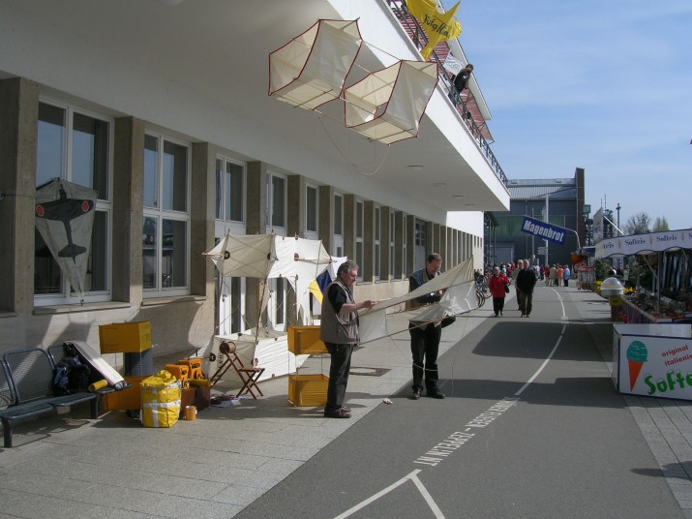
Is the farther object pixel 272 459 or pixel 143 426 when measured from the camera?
pixel 143 426

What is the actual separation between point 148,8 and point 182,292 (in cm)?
503

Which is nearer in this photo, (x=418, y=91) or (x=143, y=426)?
(x=143, y=426)

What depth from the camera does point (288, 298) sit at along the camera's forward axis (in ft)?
50.5

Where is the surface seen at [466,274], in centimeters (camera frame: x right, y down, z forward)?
(159, 20, 828)

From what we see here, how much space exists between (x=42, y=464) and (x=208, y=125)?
7166mm

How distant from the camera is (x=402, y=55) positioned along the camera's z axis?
1116 centimetres

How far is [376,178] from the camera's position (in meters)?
20.9

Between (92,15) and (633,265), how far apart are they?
1708cm

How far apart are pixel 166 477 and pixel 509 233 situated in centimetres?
7709

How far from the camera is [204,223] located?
11.2 metres

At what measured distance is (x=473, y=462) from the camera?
18.9 feet

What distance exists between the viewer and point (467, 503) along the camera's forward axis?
15.7 ft

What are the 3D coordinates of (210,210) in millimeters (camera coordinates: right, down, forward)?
(-2442, -881, 11352)

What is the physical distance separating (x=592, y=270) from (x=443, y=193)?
62.3ft

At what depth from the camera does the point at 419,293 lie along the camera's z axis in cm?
803

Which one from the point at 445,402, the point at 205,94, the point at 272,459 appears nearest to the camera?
the point at 272,459

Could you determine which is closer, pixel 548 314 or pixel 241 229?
pixel 241 229

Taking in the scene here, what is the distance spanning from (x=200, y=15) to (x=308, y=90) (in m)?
1.62

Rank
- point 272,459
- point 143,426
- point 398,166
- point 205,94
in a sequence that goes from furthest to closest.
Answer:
point 398,166
point 205,94
point 143,426
point 272,459

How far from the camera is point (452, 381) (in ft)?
31.1

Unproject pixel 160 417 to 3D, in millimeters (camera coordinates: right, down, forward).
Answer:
(-2014, 1715, 6824)

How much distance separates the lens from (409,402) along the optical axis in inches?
324
